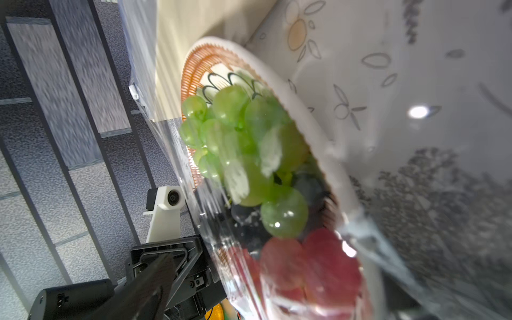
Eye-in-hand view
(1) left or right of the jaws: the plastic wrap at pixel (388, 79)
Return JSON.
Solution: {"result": "right"}
